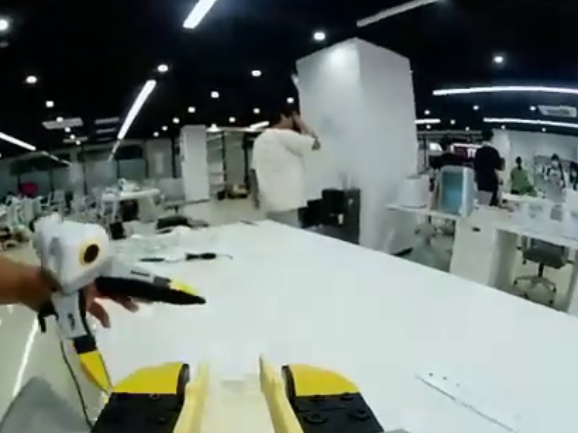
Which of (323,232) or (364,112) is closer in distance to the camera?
(364,112)

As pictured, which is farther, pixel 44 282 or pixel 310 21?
pixel 310 21

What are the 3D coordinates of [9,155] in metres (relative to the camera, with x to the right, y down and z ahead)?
(-6.036, -1.513, 4.304)

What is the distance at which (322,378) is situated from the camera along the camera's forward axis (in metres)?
0.091

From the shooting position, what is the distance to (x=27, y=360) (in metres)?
1.486

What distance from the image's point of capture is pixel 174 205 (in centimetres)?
562.3

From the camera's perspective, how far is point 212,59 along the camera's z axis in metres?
3.507

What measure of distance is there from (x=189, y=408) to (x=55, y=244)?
0.893 ft

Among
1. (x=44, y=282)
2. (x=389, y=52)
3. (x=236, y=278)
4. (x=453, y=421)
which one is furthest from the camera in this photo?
(x=389, y=52)

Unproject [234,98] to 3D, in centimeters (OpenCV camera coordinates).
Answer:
(-94.6, -222.7, 520.4)

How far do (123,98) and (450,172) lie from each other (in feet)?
16.029

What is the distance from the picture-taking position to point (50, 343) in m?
1.773

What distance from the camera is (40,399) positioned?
256 millimetres

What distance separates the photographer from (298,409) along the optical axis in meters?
0.072

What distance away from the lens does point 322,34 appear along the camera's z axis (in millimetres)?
2846

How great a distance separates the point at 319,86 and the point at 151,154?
4.115m

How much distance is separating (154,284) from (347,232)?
2.788 m

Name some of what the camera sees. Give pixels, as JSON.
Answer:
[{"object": "white shirt", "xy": [282, 165]}]
